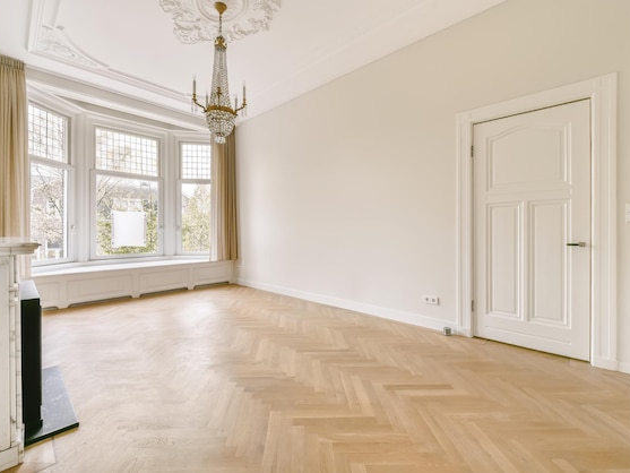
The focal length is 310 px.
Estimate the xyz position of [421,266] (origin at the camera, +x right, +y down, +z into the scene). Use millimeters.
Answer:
(1176, 337, 3495)

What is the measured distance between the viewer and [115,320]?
3571mm

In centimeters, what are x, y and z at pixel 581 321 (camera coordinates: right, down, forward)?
(215, 69, 260)

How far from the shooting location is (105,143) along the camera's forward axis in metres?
5.17

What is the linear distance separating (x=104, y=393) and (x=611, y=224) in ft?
12.6

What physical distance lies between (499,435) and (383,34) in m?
3.71

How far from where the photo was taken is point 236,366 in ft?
7.91

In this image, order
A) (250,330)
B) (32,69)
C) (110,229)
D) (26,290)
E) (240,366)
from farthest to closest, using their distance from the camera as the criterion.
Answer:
(110,229), (32,69), (250,330), (240,366), (26,290)

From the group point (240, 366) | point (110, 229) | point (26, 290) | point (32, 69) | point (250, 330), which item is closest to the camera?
point (26, 290)

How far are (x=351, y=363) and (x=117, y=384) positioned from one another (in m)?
1.72

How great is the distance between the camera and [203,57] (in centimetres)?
388

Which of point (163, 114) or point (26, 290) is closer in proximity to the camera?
point (26, 290)

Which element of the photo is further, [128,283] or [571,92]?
[128,283]

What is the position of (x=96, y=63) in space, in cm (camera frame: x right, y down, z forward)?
(-289, -228, 393)

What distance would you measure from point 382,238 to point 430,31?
7.50 ft

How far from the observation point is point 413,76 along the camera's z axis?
3522 mm

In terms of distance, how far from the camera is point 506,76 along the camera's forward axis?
115 inches

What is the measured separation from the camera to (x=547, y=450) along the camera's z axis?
1530mm

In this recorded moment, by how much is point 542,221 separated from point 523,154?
63cm

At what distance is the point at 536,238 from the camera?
2.82 meters

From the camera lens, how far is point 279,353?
2683mm

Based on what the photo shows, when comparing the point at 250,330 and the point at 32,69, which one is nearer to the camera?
the point at 250,330

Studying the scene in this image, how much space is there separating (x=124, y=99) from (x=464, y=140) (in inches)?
196
